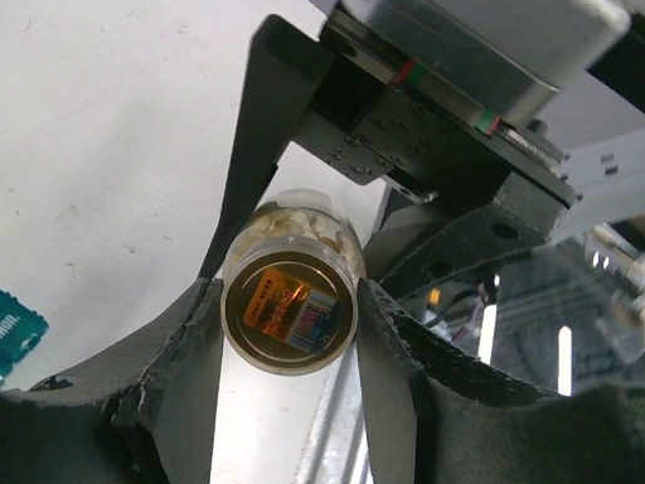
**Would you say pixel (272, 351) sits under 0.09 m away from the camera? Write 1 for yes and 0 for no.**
0

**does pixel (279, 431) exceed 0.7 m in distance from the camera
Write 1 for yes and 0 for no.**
0

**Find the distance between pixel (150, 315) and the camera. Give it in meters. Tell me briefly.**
About 0.340 m.

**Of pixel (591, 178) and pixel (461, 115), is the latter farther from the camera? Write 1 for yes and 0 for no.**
0

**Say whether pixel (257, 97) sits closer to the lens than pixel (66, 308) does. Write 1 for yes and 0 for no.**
1

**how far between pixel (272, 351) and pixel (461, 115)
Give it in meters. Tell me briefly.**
Roughly 0.084 m in a straight line.

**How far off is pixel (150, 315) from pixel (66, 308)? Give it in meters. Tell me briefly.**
~0.055 m

